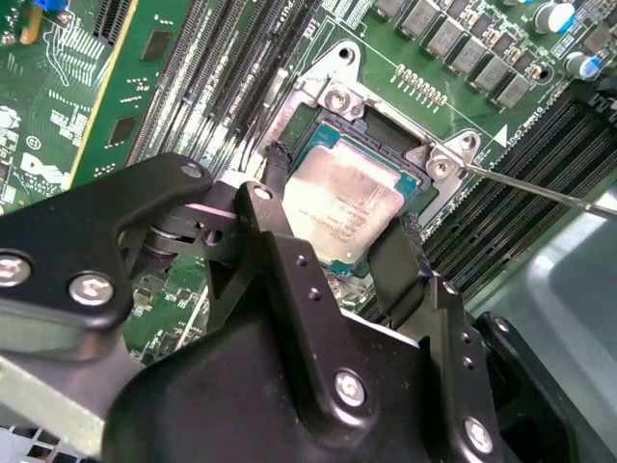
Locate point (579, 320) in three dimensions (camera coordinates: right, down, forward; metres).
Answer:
(0.104, 0.035, 0.143)

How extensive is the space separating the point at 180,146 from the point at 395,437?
118 mm

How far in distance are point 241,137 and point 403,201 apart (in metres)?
0.066

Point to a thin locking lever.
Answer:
(538, 189)

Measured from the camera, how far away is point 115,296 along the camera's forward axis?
2.43 inches

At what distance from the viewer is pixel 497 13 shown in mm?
121

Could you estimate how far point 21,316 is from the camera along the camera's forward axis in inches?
2.08

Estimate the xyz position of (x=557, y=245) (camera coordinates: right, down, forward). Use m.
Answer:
(0.109, 0.007, 0.165)

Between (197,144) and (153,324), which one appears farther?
(153,324)

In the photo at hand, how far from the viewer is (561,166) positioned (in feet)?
0.480

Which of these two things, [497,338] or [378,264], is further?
[378,264]

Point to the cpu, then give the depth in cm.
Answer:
[346, 204], 14.8 cm

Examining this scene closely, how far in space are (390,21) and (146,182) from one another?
3.60 inches

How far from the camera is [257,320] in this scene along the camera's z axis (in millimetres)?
75

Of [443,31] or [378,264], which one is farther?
[378,264]

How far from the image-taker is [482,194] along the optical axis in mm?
149

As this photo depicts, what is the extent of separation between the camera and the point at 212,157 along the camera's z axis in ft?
0.471

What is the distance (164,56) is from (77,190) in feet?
0.204

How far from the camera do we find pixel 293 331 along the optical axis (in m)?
0.069
